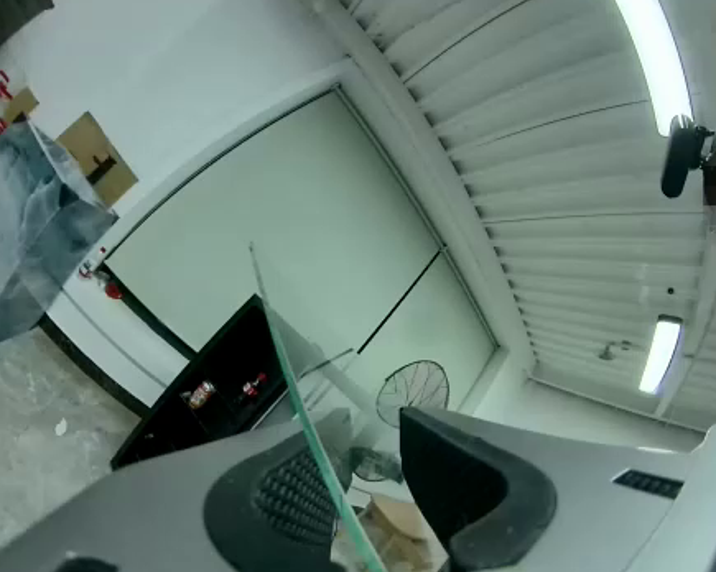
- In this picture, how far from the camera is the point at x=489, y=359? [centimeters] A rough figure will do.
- The camera is 312 centimeters from the point at x=489, y=359.
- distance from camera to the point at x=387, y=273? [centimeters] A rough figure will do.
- 215 centimeters from the camera.
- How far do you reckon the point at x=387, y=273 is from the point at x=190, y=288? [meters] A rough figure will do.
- I get 1.51 meters.
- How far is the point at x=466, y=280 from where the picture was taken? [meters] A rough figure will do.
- It's roughly 2.65 meters from the lens.
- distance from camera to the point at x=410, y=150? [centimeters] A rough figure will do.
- Roughly 192 centimeters from the viewpoint.
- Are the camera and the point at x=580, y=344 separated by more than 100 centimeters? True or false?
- True
